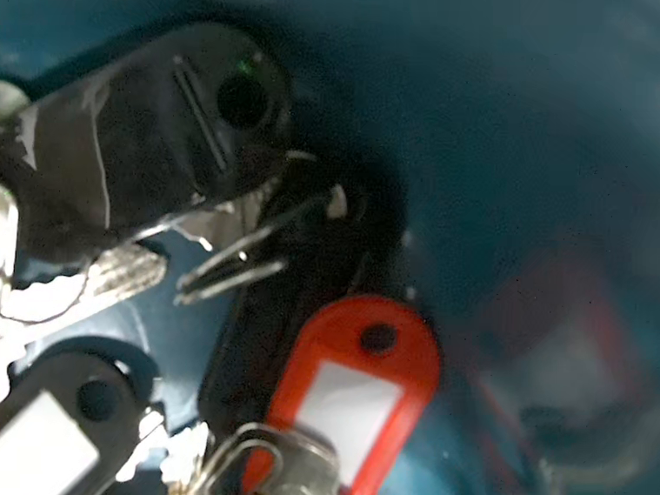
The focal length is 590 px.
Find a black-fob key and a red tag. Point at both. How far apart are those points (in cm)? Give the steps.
Black-fob key: at (47, 450), depth ~ 9.7 cm
Red tag: at (360, 377), depth ~ 8.8 cm
Difference in the image plane ~ 5.2 cm
Depth difference = 9.7 - 8.8 = 0.9 cm
Straight-line distance = sqrt(difference in the image plane**2 + depth difference**2) = sqrt(5.2**2 + 0.9**2) = 5.3 cm
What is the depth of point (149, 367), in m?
0.098
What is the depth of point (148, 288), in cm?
9.3
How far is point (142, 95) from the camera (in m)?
0.075
